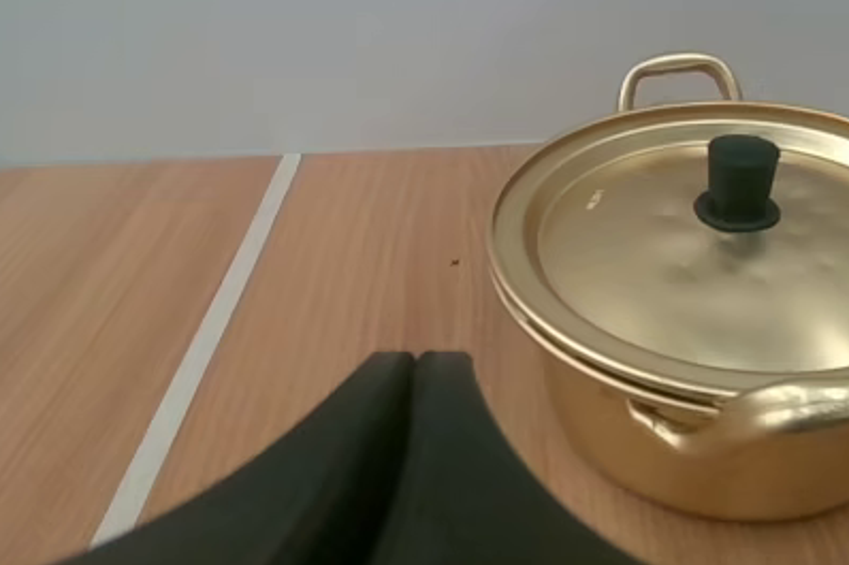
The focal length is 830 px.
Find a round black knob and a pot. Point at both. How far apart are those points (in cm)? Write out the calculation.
Round black knob: at (741, 160), depth ≈ 25.9 cm
Pot: at (760, 288), depth ≈ 24.4 cm
Gap across the image ≈ 3.8 cm
Depth gap = 25.9 − 24.4 = 1.5 cm
Distance = √(gap across the image² + depth gap²) = √(3.8² + 1.5²) = 4.1 cm
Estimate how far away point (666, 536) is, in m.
0.258
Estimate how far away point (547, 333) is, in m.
0.242
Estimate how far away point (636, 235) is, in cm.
27.3
